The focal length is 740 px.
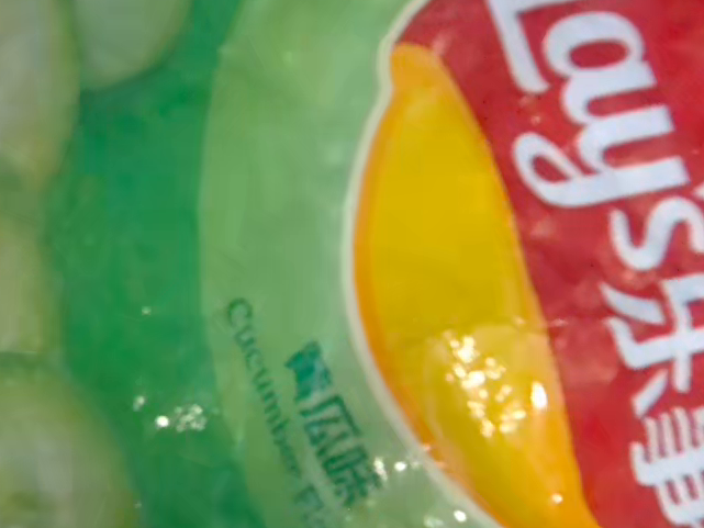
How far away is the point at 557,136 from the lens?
99 millimetres

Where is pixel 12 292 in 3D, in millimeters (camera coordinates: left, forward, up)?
(35, 73, -2)

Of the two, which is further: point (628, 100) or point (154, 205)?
point (628, 100)

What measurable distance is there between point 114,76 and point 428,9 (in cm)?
3.4

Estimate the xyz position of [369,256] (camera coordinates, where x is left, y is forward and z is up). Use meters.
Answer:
(-0.001, 0.088, 0.001)

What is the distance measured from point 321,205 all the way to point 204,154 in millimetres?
14

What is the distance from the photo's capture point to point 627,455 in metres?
0.095

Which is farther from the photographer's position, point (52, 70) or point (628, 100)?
point (628, 100)

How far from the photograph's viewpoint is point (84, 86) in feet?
0.250

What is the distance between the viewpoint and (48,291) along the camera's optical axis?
75 millimetres

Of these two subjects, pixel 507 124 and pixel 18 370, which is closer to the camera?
pixel 18 370

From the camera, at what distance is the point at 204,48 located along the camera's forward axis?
0.081 meters

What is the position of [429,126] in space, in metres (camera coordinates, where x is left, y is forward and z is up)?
(-0.007, 0.091, 0.013)

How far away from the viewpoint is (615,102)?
100 mm

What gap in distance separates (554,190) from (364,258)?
0.065 ft

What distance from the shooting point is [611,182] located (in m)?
0.094

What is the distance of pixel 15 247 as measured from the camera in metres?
0.073

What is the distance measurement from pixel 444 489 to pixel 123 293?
43 mm

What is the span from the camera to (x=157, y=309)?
3.12 inches

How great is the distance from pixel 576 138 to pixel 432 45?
0.058 ft
